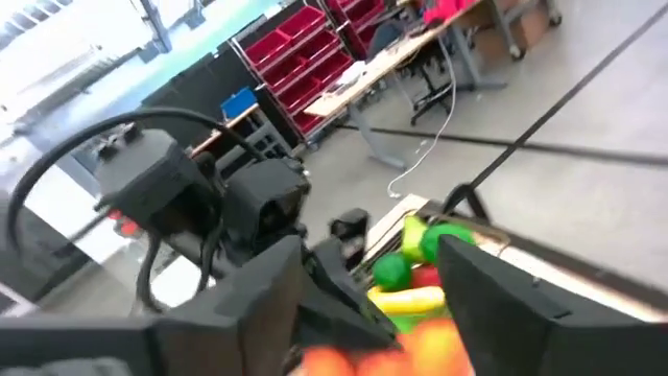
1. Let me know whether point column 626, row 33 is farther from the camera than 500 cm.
Nope
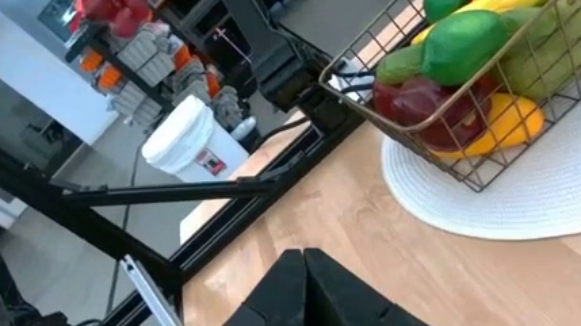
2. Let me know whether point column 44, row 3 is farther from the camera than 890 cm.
Nope
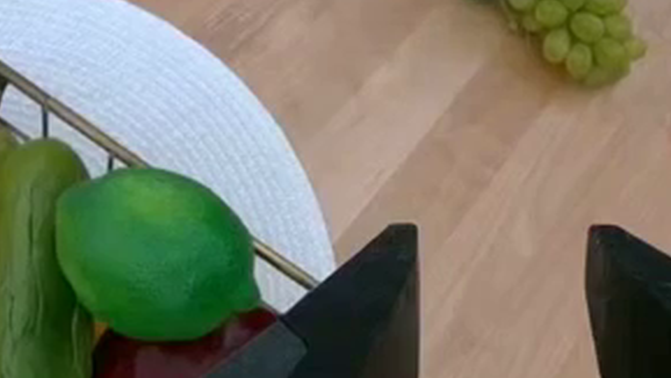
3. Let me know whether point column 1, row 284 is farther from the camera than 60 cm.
Nope
